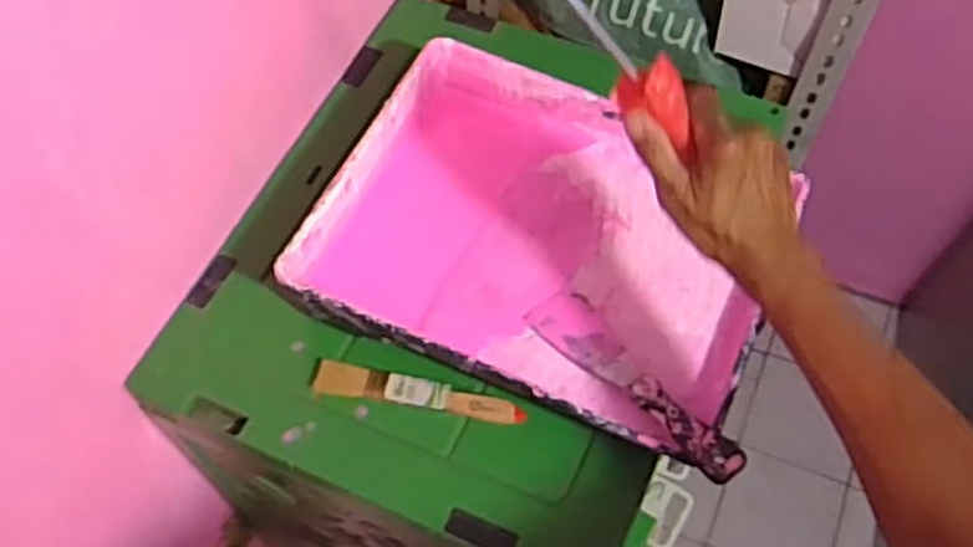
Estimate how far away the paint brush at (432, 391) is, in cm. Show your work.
Edges: (313, 374), (527, 417)
Physical size across the line of sight ≈ 17.3 cm
Size in the image = √((527 - 313)² + (417 - 374)²) = 218 px
Focal length ≈ 900 px
Depth = focal length · physical size / size in the image = 900 · 17.3 / 218 = 71.4 cm
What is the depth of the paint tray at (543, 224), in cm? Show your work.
Edges: (352, 150), (754, 331)
Physical size across the line of sight ≈ 36.3 cm
Size in the image = √((754 - 352)² + (331 - 150)²) = 441 px
Depth = focal length · physical size / size in the image = 900 · 36.3 / 441 = 74.1 cm
